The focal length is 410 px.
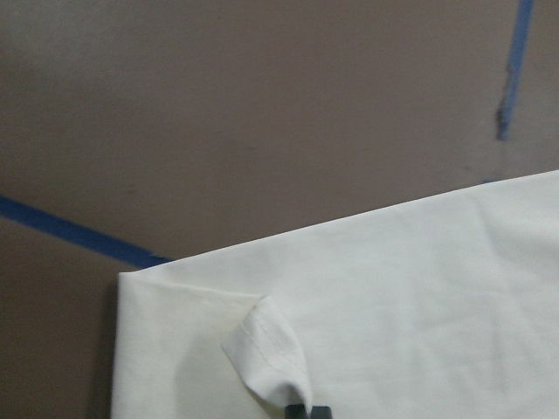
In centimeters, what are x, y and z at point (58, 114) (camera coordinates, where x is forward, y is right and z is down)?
(23.5, -12.8, -5.6)

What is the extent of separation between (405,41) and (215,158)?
0.507 ft

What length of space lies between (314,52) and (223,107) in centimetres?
7.2

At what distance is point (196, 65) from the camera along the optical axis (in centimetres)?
25.4

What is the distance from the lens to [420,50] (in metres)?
0.275

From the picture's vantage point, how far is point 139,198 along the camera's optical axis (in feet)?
0.739

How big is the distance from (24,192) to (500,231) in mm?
271

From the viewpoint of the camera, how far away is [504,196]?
249 mm

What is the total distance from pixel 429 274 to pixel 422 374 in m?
0.054

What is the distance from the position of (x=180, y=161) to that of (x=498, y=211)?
19.2 centimetres

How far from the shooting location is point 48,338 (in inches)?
7.85

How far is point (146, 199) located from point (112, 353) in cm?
8.1

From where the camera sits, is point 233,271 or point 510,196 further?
point 510,196

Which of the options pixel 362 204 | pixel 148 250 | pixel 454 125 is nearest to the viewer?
pixel 148 250

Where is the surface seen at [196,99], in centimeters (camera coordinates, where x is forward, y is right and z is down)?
(24.7, -5.1, -6.8)

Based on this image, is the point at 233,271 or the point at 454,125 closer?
the point at 233,271

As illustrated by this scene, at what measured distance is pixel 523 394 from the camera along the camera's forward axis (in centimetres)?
21.5

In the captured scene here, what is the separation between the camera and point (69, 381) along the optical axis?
0.195 m

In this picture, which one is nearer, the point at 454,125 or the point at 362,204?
the point at 362,204

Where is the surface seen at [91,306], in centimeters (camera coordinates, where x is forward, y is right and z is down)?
(20.6, -9.6, 4.8)

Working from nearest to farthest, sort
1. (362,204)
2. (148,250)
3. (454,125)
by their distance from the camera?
(148,250) < (362,204) < (454,125)

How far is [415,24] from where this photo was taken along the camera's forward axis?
0.923 ft

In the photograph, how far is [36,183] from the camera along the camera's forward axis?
0.727ft
